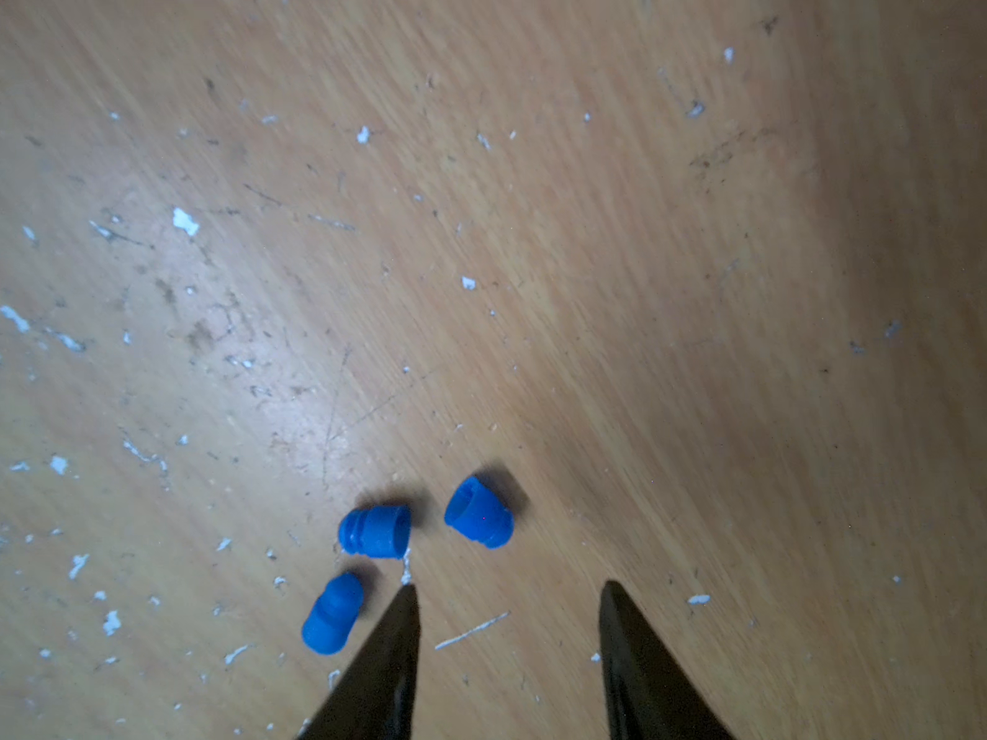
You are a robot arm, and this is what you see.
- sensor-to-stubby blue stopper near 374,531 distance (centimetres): 13.1
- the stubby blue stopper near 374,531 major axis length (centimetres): 2.2
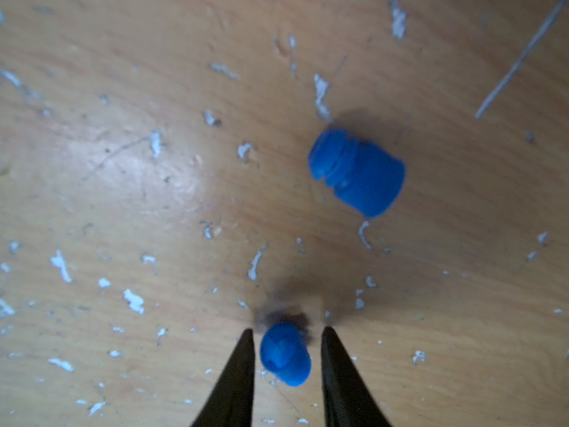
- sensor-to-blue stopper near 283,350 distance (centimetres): 9.1
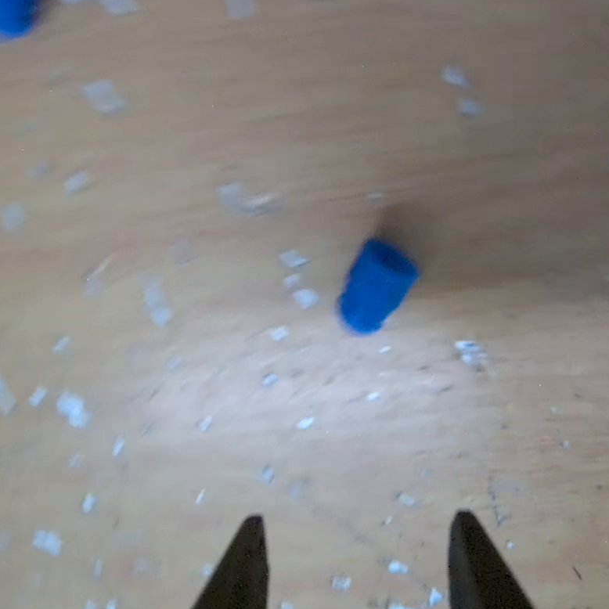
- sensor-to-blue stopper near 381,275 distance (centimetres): 12.9
